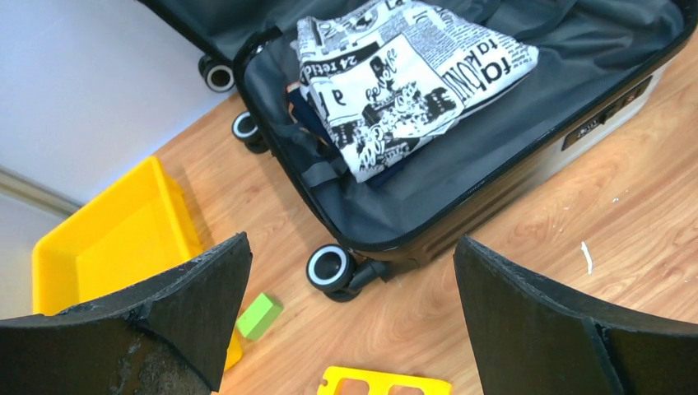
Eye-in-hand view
### To stop the black wheel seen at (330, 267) from being pushed sideways into the luggage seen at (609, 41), which side of the black wheel should a stopper go on, right or left, as the camera sees it?
right

### Drawing a vertical divider line midway between the black wheel and the luggage, which side of it is the black wheel on, left or right?
left

